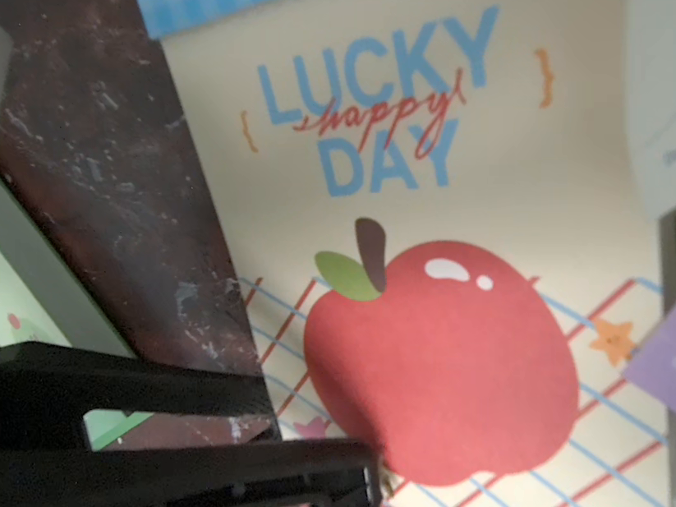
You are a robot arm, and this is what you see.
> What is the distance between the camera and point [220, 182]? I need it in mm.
129 millimeters.
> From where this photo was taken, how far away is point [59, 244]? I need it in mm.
198 millimeters.
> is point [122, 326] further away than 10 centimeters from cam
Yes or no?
Yes.
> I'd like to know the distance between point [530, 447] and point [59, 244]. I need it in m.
0.163 meters.
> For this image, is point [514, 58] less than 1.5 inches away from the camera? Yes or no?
No.
